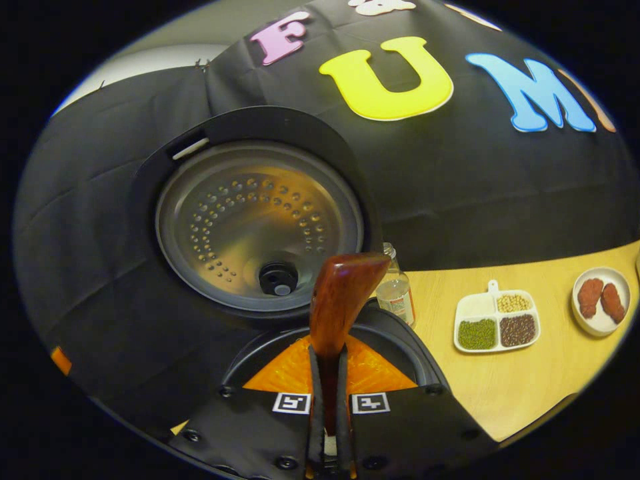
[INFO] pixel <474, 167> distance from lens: 404 millimeters
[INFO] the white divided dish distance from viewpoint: 266 millimeters
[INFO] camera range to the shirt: Not visible
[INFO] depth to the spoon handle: 88 millimeters
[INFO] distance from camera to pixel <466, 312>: 338 millimeters
